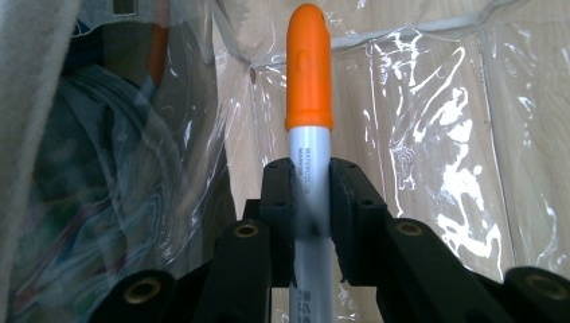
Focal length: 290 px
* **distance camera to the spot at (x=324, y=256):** 0.099m
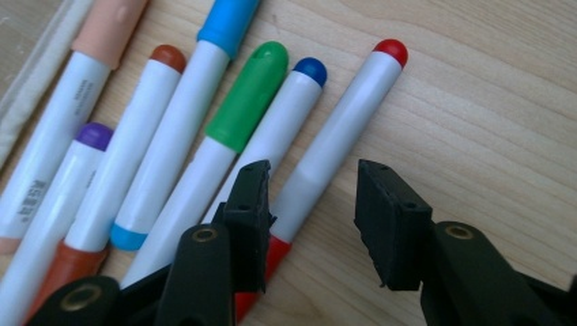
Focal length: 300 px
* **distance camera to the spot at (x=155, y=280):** 0.064m
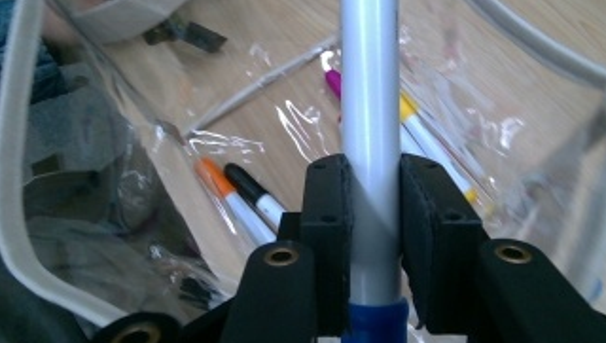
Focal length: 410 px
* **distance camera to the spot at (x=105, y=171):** 0.423m
